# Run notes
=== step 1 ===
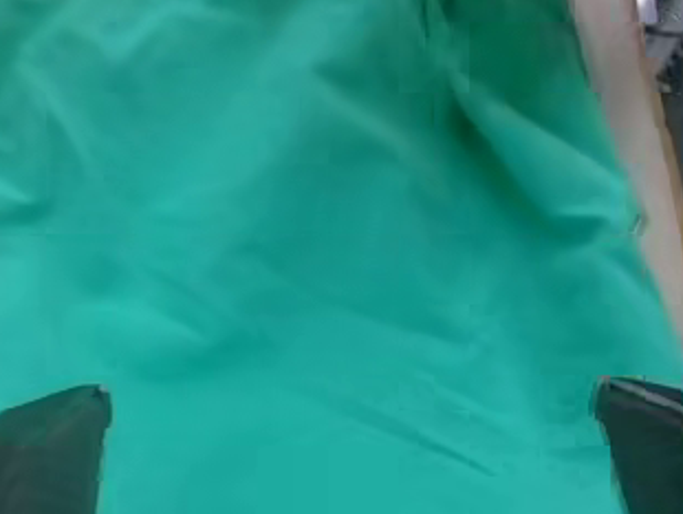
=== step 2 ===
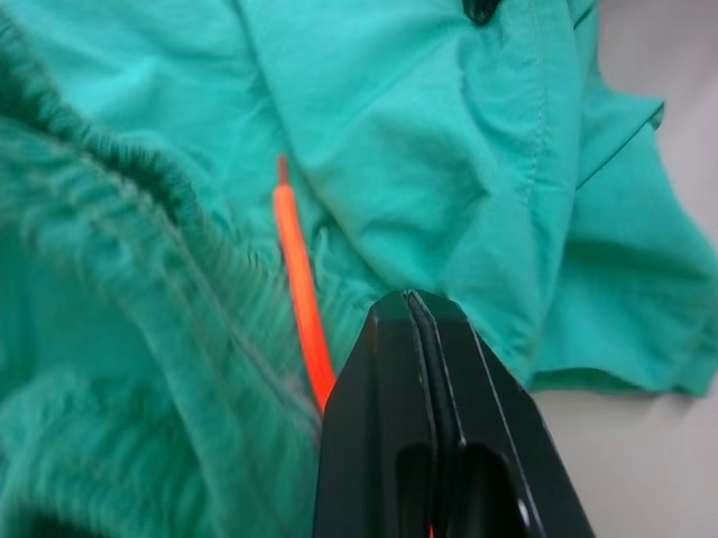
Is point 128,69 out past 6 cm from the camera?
yep

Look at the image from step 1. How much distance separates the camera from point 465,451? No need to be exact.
~20 cm

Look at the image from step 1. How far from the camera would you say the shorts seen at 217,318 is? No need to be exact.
~21 cm

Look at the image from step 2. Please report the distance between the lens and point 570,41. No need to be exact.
~12 cm

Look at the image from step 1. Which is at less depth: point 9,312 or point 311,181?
point 9,312

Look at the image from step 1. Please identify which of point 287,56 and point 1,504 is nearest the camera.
point 1,504

